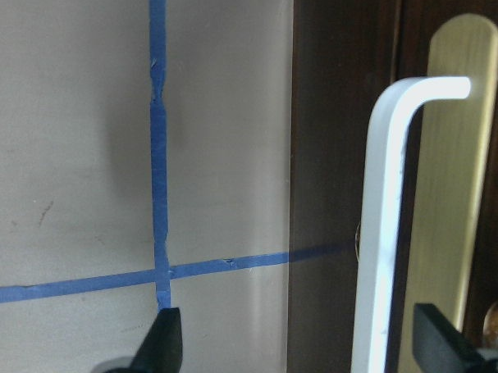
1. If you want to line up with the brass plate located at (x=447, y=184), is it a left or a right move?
right
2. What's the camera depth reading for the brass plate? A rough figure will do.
about 14 cm
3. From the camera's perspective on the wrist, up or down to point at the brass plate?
up
